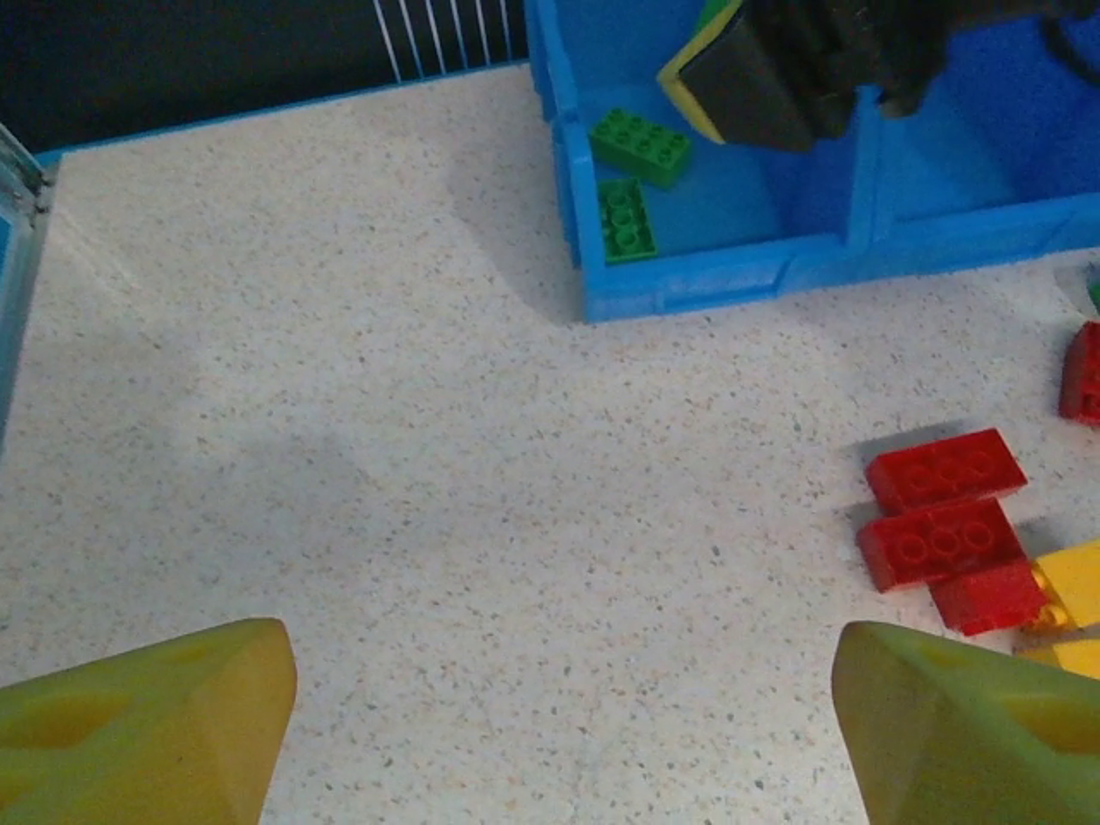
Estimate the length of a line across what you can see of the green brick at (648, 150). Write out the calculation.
Real span ≈ 6.6 cm
Edges: (594, 128), (685, 166)
Apparent span = sqrt((685 - 594)^2 + (166 - 128)^2) = 99 px
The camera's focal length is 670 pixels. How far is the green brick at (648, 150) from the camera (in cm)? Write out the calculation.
Depth = focal length * real span / apparent span = 670 * 6.6 / 99 = 44.7 cm
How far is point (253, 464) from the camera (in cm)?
38.0
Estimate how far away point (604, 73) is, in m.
0.490
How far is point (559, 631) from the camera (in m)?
0.328
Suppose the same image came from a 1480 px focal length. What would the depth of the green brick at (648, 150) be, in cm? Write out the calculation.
Depth = focal length * real span / apparent span = 1480 * 6.6 / 99 = 98.7 cm
